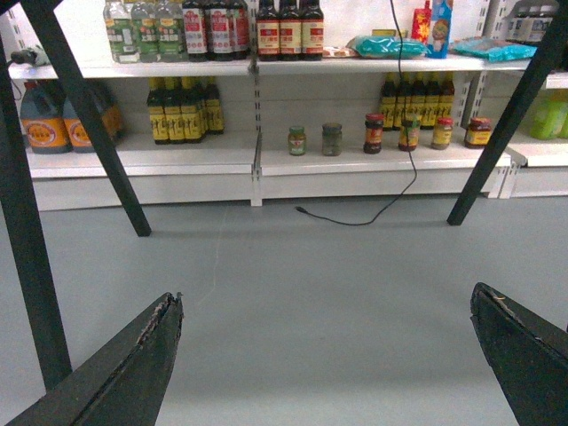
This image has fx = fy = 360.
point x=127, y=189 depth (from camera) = 103 cm
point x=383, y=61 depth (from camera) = 113 cm
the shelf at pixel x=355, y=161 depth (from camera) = 127 cm
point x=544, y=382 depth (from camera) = 8 cm
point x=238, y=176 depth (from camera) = 127 cm
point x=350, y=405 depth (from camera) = 68 cm
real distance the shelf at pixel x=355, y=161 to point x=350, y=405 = 83 cm
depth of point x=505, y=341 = 9 cm
